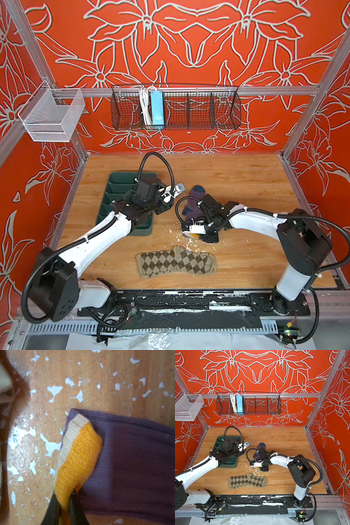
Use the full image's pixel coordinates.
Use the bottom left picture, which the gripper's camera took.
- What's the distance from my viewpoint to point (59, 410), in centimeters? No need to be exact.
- Roughly 9 cm.
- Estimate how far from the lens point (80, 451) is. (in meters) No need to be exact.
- I'd say 0.08 m.
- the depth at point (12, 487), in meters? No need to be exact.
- Maybe 0.09 m.
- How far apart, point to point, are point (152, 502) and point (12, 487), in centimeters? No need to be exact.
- Close to 14 cm.
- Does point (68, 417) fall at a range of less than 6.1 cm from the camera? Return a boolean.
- false
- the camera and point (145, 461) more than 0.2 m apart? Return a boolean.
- false
